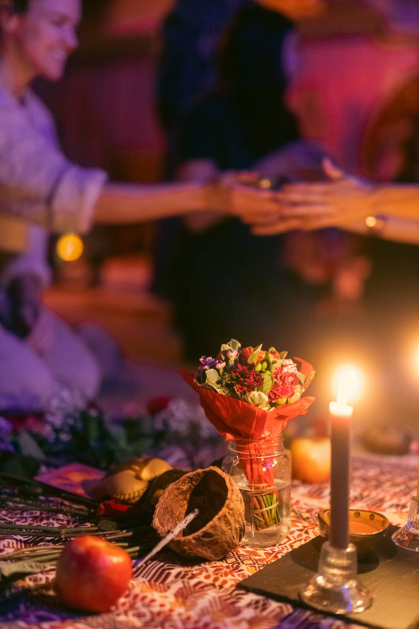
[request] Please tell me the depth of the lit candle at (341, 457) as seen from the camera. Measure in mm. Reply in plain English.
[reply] Its depth is about 826 mm.
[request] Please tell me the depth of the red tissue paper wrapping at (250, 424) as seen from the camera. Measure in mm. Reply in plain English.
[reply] Its depth is about 941 mm.
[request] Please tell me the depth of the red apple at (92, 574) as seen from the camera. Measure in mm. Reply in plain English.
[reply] Its depth is about 836 mm.
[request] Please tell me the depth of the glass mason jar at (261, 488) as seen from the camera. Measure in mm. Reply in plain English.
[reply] Its depth is about 966 mm.
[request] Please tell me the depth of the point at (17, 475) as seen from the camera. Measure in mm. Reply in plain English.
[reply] Its depth is about 1106 mm.
